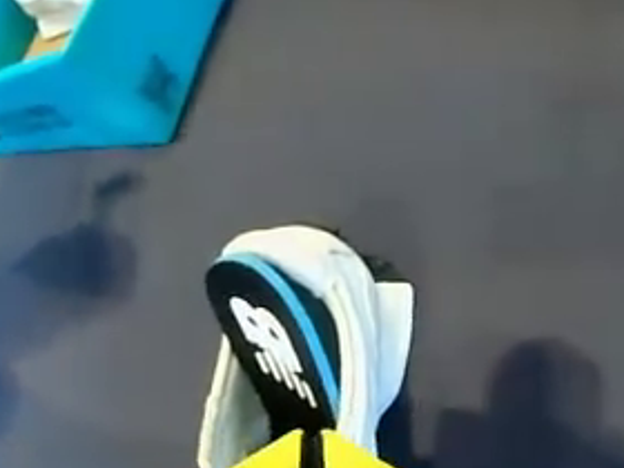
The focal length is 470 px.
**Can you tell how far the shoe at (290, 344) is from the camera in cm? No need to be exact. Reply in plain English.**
Somewhere near 20 cm.

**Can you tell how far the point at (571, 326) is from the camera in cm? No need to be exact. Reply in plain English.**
Somewhere near 25 cm.

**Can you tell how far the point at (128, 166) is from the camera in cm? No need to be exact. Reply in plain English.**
Somewhere near 41 cm.

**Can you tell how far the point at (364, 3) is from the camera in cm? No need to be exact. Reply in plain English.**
Somewhere near 37 cm.

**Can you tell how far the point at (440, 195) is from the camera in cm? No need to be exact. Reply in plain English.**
Somewhere near 30 cm.

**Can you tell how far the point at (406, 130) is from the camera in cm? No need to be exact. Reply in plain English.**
Somewhere near 32 cm.

